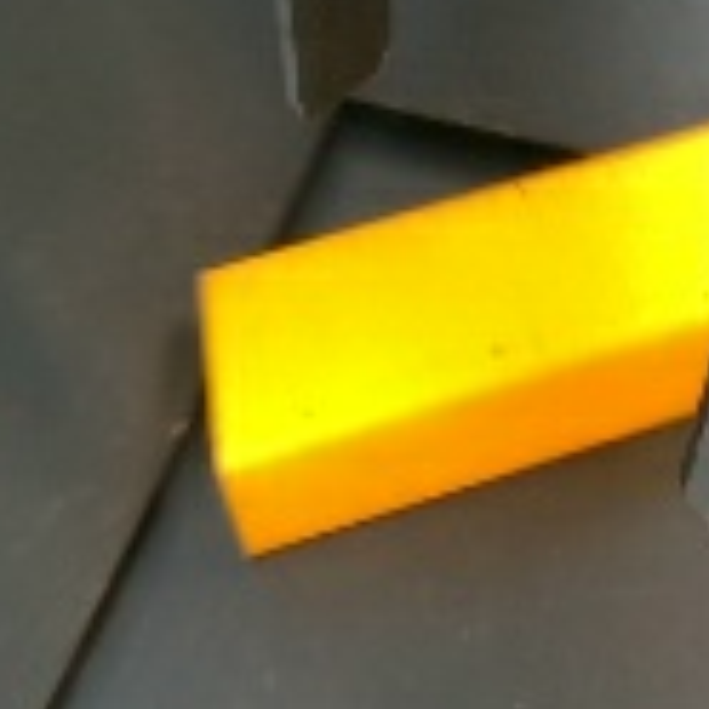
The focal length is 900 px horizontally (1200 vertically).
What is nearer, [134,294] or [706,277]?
[706,277]

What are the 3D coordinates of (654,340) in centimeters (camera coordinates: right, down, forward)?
(7.1, -0.3, 20.7)

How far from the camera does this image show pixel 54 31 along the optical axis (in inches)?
9.38

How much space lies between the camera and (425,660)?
0.679 ft

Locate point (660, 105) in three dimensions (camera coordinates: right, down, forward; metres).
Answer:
(0.091, -0.055, 0.260)

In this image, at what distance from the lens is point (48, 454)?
21.8 centimetres

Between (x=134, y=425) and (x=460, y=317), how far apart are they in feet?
0.279

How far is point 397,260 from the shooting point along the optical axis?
0.744 feet

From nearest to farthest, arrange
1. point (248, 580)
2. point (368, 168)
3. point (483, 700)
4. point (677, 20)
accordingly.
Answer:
1. point (483, 700)
2. point (248, 580)
3. point (677, 20)
4. point (368, 168)

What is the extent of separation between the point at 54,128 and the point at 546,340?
0.128 meters

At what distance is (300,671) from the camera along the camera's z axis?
21.0 cm

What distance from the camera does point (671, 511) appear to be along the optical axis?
0.216m

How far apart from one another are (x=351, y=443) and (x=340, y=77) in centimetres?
6.8

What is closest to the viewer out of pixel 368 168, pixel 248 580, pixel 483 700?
pixel 483 700

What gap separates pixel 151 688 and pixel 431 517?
0.242 ft

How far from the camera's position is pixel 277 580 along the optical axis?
0.223 metres

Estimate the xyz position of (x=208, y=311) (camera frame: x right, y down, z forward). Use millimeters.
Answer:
(-35, -8, 227)

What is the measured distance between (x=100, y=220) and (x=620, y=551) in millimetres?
145

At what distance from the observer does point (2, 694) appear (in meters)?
0.202

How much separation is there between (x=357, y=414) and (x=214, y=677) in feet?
0.190

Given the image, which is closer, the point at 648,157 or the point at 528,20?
the point at 648,157

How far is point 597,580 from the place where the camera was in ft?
0.690
